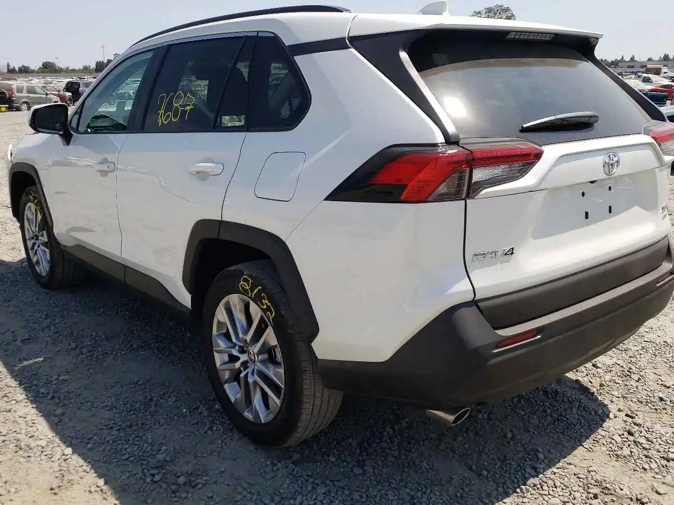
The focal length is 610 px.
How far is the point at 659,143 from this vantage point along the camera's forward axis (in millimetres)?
2768

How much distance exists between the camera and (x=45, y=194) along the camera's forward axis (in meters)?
4.57

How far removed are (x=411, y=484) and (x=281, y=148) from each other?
1.52 metres

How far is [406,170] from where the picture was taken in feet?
6.76

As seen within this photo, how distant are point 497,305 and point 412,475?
983 millimetres

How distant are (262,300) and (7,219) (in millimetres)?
6115

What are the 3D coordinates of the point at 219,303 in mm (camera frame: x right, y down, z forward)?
(-552, 240, 2881)

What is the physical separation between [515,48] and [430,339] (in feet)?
4.36

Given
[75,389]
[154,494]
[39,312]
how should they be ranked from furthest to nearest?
[39,312] → [75,389] → [154,494]

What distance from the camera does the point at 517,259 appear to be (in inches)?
86.9

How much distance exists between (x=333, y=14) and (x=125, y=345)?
255 centimetres

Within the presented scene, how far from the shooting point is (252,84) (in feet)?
9.29

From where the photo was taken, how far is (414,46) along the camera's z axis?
2285 millimetres

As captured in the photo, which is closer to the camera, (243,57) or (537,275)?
(537,275)

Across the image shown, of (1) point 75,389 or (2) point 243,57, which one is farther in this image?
(1) point 75,389

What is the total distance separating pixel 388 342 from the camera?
7.19 feet

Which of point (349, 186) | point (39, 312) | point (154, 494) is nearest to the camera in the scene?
point (349, 186)

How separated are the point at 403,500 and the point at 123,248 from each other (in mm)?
2164

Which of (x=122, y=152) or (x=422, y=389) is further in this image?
(x=122, y=152)

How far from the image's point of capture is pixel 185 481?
8.68 ft

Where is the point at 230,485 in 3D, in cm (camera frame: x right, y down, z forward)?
(-45, 100, 262)

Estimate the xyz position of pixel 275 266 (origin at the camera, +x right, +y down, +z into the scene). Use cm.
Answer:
(-26, 6, 262)

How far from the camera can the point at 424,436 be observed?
2952 millimetres
